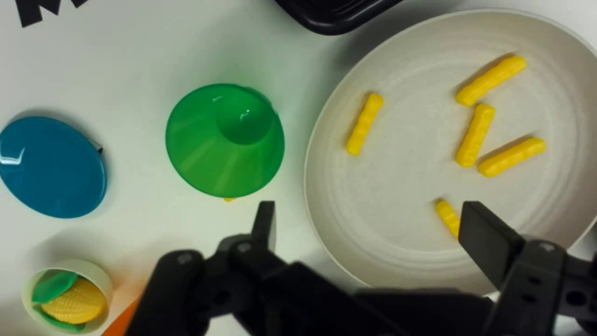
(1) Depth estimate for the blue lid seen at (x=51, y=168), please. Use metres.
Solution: 0.306 metres
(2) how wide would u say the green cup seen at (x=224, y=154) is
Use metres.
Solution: 0.094 metres
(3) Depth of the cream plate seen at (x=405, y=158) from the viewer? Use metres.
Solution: 0.303 metres
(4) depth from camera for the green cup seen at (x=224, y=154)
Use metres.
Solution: 0.282 metres
